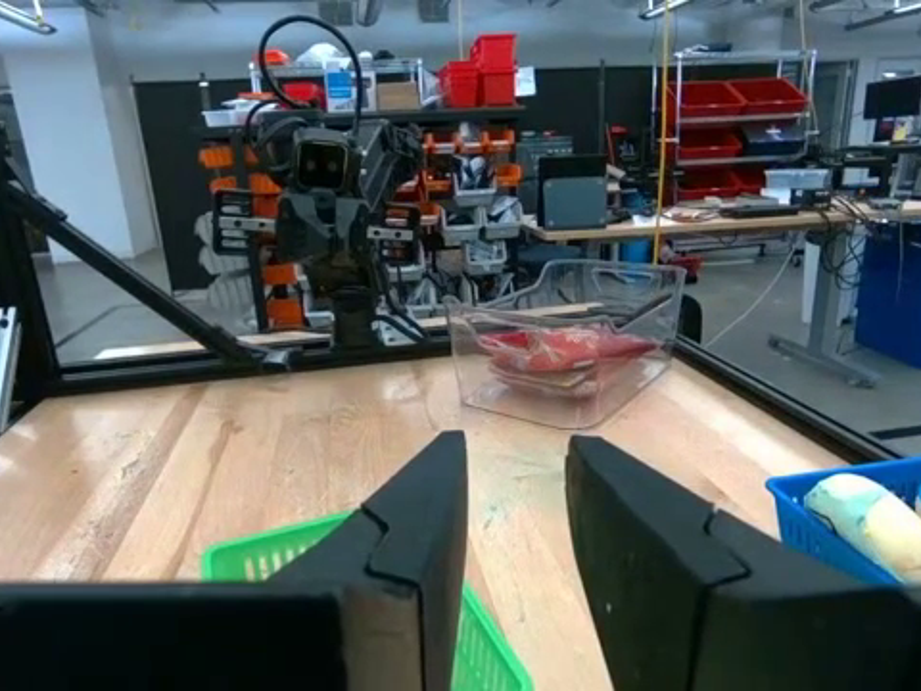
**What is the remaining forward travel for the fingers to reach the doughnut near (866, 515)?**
5.6 inches

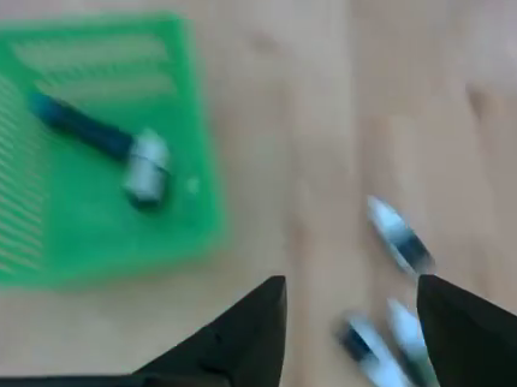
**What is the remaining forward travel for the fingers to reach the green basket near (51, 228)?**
4.3 inches

